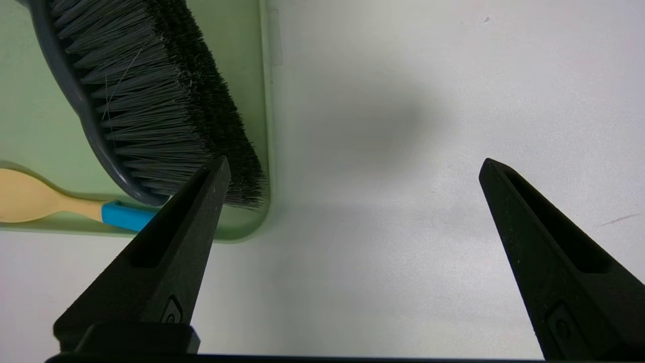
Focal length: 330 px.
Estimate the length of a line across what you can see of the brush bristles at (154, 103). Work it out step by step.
Physical size ≈ 6.9 cm
Opposite edges: (102, 127), (218, 74)
Size in the image = sqrt((218 - 102)^2 + (127 - 74)^2) = 128 px
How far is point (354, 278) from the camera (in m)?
0.22
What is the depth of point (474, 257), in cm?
20.5
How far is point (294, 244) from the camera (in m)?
0.22
